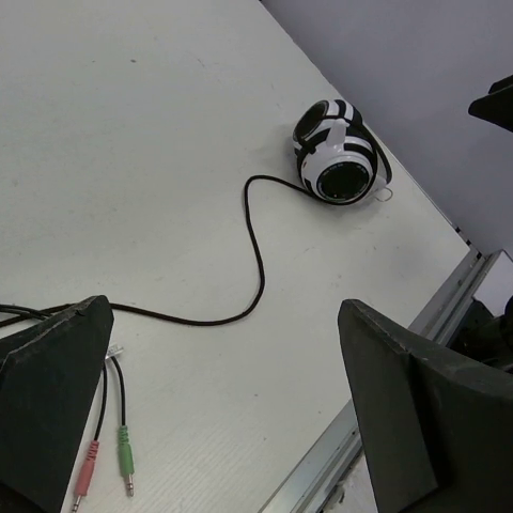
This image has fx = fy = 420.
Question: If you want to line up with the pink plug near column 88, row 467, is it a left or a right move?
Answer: left

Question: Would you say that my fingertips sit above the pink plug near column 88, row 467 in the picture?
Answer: yes

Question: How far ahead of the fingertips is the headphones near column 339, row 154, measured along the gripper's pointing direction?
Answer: 34.0 cm

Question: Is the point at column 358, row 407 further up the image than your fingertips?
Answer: no

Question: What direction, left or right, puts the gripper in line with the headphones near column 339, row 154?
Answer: right

